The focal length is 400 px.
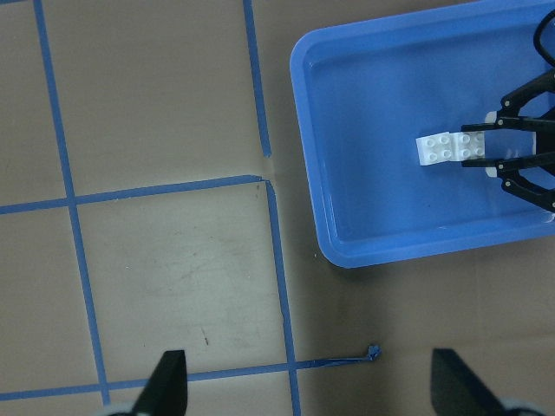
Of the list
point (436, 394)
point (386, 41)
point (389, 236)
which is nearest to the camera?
point (436, 394)

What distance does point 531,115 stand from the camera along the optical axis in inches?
18.33

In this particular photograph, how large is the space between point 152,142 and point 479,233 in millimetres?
394

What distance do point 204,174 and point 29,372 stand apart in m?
0.340

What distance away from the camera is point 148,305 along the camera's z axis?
0.497 meters

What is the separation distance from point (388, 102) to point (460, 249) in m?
0.187

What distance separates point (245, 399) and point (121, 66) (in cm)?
43.5

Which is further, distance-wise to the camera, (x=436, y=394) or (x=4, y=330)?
(x=4, y=330)

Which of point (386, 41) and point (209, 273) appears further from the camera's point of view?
point (209, 273)

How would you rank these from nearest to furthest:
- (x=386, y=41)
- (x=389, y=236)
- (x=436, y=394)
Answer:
(x=436, y=394) → (x=386, y=41) → (x=389, y=236)

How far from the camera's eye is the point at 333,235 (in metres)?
0.472

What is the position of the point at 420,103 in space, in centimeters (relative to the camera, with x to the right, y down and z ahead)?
(16.1, -12.1, 46.6)

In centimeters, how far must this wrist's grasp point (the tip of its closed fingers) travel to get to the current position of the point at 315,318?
34.7

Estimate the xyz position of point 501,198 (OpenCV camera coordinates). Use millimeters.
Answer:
(263, -10, 477)

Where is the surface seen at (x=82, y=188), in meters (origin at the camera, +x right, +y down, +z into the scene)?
(-0.239, -0.023, 0.483)

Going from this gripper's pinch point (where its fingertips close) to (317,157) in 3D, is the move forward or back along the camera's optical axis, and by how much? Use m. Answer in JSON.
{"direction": "forward", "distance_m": 0.286}

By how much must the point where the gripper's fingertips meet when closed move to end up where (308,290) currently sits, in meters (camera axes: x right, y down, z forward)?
(0.021, 0.044, 0.332)

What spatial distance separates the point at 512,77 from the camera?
462mm

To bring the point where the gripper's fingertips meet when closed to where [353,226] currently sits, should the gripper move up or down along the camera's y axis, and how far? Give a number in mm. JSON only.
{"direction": "up", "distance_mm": 35}

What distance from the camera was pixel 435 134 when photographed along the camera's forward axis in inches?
18.47

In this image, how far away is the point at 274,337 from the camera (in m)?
0.499

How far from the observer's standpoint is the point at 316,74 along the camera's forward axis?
46.3 centimetres

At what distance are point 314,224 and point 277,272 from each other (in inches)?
2.92

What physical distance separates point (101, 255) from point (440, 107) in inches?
17.46

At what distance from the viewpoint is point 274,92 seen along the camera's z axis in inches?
18.42

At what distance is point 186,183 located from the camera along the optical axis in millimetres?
480
